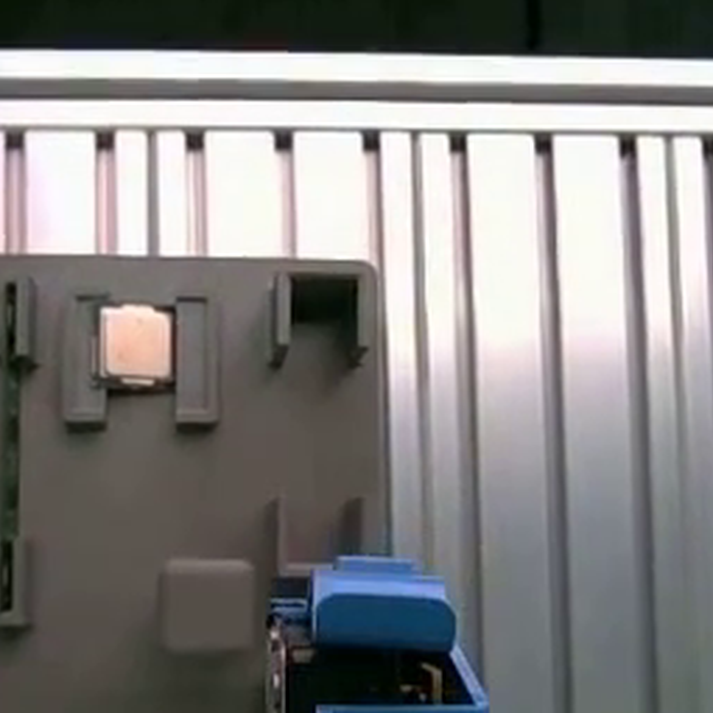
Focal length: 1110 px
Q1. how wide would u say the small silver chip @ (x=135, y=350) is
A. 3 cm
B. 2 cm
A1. A.

